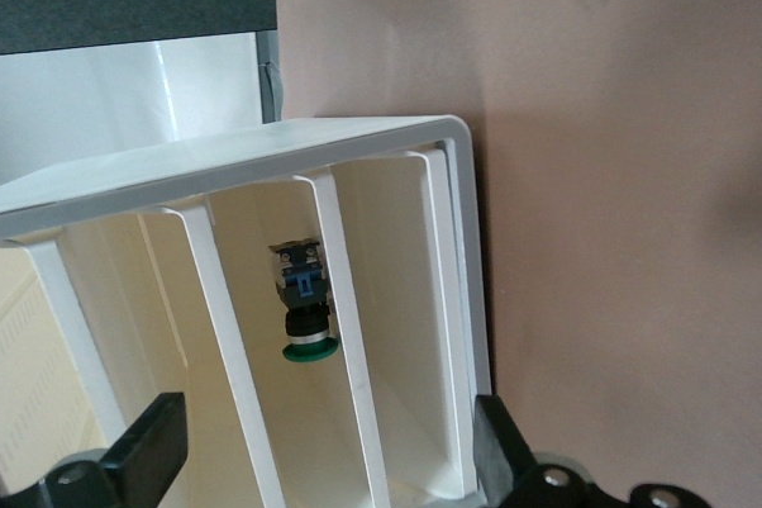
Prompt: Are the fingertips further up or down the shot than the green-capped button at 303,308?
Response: down

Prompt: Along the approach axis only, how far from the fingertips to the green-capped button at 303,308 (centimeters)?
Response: 15.6 centimeters

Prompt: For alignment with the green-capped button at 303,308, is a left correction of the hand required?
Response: yes

